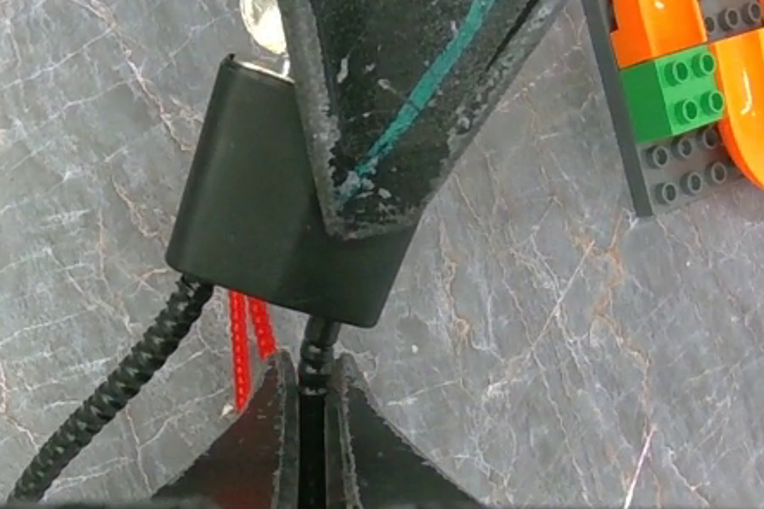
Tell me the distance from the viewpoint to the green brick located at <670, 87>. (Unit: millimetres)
Somewhere near 297 millimetres.
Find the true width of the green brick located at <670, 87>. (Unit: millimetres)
37 millimetres, roughly.
